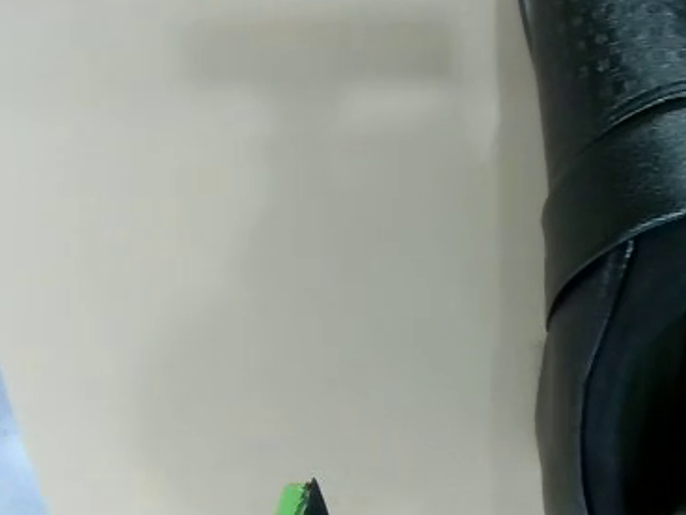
the depth at the point at (636,105), in cm? Roughly is fine. Answer in JSON.
=> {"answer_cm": 12}
Which is the far one, the point at (580,40) or the point at (349,512)? Answer in JSON.
=> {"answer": "point at (349,512)"}
Depth check: which is nearer the camera, the point at (597,60) or the point at (252,2)? Answer in JSON.
=> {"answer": "point at (597,60)"}
Has the point at (455,458) got more than 50 centimetres of space between it and the camera? Answer in JSON.
=> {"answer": false}
